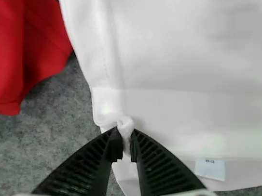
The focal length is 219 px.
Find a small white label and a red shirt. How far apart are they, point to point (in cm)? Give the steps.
Small white label: pixel (209, 168), depth ≈ 13.6 cm
Red shirt: pixel (16, 45), depth ≈ 9.4 cm
Difference across the image ≈ 11.7 cm
Depth difference = 13.6 - 9.4 = 4.2 cm
Distance = sqrt(difference across the image^2 + depth difference^2) = sqrt(11.7^2 + 4.2^2) = 12.4 cm
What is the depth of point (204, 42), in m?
0.12
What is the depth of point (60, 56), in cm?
11.4
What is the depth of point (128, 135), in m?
0.13
